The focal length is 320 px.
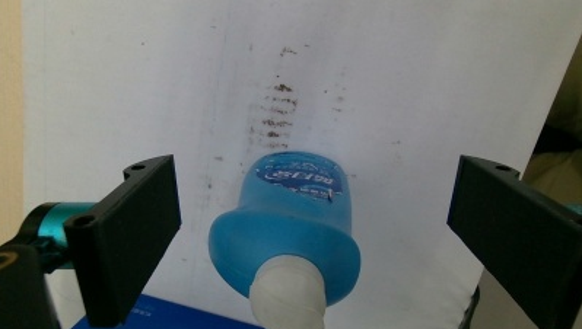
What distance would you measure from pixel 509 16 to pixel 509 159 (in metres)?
0.126

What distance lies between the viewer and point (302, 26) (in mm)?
285

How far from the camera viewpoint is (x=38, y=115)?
1.069 feet

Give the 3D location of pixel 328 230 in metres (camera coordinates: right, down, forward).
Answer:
(0.019, 0.033, 0.158)

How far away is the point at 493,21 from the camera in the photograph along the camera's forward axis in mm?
271

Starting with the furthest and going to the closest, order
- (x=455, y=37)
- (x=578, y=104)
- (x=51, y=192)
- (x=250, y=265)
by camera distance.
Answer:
(x=578, y=104)
(x=51, y=192)
(x=455, y=37)
(x=250, y=265)

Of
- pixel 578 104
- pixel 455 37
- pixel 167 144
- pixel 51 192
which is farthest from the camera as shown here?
pixel 578 104

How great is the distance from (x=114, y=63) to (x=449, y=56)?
0.315m

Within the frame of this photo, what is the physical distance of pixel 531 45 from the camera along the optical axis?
0.274m

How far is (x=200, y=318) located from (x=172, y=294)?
0.140 ft

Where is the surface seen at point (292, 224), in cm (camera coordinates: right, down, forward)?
(0.1, 3.0, 15.7)

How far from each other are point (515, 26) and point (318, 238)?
263 mm

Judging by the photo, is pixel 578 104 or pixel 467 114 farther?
pixel 578 104

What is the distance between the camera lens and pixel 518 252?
0.080 metres

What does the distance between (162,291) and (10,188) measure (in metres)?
0.207

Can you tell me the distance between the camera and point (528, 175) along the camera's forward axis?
1.497 feet

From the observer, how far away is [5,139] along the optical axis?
33.6 centimetres

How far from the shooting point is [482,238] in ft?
0.308

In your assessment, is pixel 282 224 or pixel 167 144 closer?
pixel 282 224

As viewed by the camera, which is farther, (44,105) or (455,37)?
(44,105)

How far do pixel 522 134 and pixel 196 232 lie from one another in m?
0.336

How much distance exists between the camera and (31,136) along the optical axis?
0.332m

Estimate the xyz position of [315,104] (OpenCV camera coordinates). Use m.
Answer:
(0.023, -0.057, 0.300)
